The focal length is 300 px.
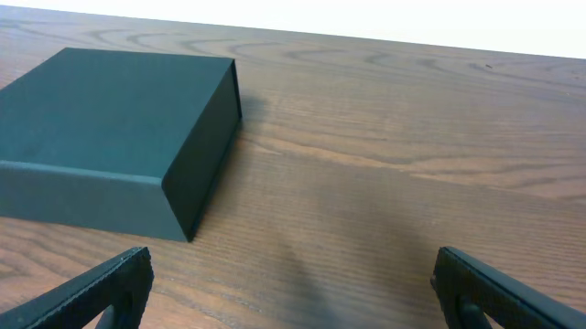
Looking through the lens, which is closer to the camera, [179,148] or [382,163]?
[179,148]

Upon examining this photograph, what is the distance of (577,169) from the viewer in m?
0.319

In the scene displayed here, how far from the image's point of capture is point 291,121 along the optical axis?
378 millimetres

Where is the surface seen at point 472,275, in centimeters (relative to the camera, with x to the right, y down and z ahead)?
(4.8, 3.0, 7.7)

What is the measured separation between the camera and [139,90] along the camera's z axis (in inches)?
10.91

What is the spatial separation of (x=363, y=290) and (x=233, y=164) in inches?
7.09

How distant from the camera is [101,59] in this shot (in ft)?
1.042

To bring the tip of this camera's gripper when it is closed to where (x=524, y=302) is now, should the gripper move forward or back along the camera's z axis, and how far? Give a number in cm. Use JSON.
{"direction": "back", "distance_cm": 3.1}

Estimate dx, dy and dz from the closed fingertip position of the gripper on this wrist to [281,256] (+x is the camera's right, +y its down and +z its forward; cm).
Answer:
(-0.7, 4.3, 15.3)

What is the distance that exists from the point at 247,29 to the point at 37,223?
1.562ft

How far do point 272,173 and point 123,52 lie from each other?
8.48 inches

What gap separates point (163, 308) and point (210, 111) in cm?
16.5

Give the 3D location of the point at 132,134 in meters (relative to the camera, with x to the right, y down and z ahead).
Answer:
(-0.124, -0.022, 0.232)

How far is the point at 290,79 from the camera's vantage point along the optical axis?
17.82 inches

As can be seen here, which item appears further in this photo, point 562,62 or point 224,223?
point 562,62

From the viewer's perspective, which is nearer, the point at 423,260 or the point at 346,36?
the point at 423,260

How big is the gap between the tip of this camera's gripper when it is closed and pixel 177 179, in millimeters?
155

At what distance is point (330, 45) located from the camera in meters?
0.538

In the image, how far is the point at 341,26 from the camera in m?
0.561

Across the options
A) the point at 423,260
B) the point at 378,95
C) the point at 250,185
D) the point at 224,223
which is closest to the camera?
the point at 423,260

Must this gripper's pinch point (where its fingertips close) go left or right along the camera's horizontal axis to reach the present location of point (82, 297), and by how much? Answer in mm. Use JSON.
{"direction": "left", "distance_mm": 45}

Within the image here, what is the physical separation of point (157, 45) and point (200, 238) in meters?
0.428

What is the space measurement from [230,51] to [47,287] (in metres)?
0.419

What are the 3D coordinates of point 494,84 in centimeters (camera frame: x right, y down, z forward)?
(30.8, -11.9, 44.3)

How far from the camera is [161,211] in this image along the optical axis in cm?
22.5

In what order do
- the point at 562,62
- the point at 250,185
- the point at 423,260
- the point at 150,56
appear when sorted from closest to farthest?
the point at 423,260, the point at 250,185, the point at 150,56, the point at 562,62

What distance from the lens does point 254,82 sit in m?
0.443
